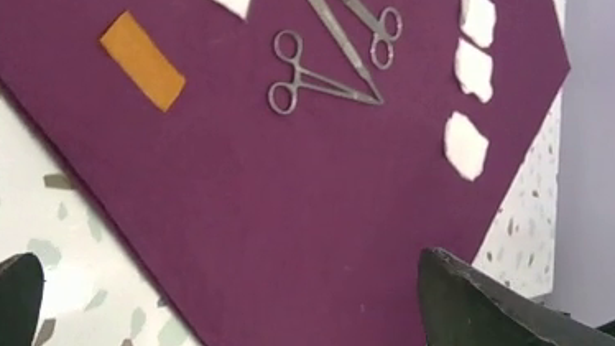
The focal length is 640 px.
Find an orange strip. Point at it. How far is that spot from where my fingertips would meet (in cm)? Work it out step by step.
Where the fingertips would meet: at (230, 259), depth: about 14.8 cm
Orange strip: at (129, 45), depth: about 34.8 cm
Ahead = object depth - fingertip depth = 34.8 - 14.8 = 20.0 cm
Right of the fingertips: about -6.6 cm
Down from the fingertips: about -8.3 cm
Straight-line distance = sqrt(ahead^2 + right^2 + down^2) = sqrt(20.0^2 + (-6.6)^2 + (-8.3)^2) = 22.6 cm
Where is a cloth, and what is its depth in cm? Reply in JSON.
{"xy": [282, 229], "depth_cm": 43.8}
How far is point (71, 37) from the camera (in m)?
0.324
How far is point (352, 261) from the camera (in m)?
0.495
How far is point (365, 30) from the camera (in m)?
0.501
